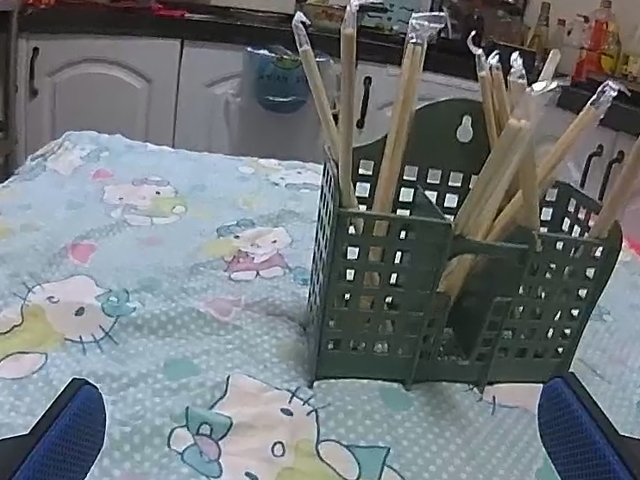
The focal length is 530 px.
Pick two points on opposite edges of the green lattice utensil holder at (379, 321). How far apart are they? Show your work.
True span ≈ 17.6 cm
Opposite edges: (459, 382), (470, 100)
Span in the image = √((470 − 459)² + (382 − 100)²) = 282 px
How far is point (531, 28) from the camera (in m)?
1.56
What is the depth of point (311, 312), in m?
0.36
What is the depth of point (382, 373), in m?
0.31
